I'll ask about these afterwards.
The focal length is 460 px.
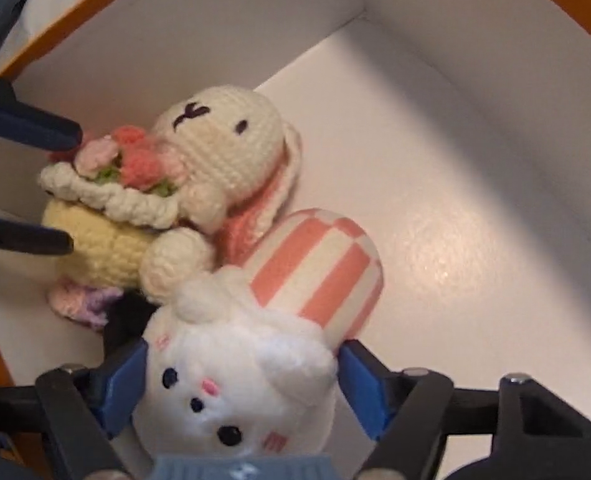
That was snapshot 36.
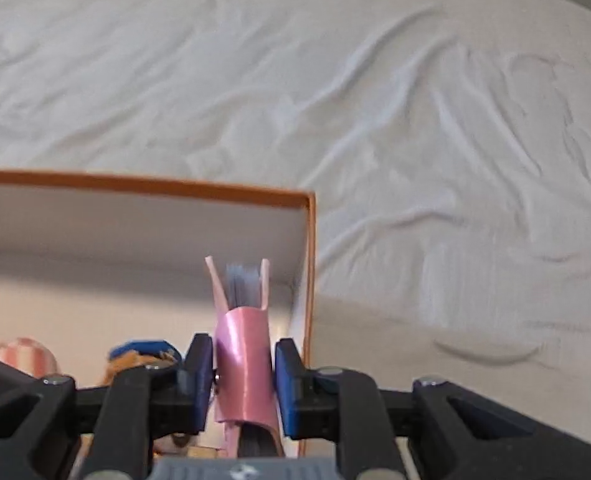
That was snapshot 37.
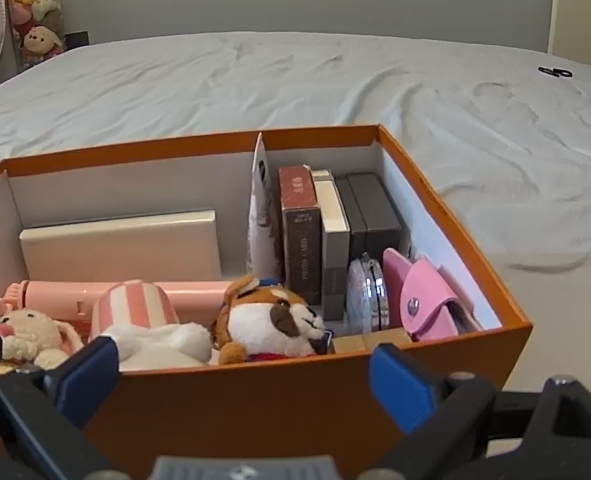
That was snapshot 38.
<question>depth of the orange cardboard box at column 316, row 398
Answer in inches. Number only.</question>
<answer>6.3</answer>
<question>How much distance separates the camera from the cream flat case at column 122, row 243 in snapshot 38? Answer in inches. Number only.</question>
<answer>12.9</answer>
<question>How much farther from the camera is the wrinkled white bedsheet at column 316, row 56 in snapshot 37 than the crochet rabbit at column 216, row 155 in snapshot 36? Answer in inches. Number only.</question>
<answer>16.6</answer>
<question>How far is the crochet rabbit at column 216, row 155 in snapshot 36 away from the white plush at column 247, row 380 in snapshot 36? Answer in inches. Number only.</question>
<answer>3.6</answer>
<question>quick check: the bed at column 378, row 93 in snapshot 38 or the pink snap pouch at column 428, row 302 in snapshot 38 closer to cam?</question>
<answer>pink snap pouch</answer>
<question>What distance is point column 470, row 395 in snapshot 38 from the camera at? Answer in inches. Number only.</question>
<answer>3.3</answer>
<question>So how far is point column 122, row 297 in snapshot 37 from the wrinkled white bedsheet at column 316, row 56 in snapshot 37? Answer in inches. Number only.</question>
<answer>16.5</answer>
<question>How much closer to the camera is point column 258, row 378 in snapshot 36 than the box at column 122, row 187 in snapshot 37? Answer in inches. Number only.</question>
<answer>6.6</answer>
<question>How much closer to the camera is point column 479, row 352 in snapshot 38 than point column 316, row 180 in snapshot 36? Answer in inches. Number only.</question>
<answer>2.9</answer>
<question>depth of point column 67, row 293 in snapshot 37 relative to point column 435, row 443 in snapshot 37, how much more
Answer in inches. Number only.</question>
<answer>11.1</answer>
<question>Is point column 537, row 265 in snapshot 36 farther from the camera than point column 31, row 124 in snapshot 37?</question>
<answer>no</answer>
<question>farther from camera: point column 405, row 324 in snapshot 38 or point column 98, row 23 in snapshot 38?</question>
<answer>point column 98, row 23 in snapshot 38</answer>
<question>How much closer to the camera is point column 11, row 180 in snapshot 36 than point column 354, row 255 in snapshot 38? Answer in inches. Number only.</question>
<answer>4.1</answer>
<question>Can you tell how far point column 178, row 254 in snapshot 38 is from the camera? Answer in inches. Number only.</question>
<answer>13.4</answer>
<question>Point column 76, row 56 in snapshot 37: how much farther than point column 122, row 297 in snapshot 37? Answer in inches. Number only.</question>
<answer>7.6</answer>
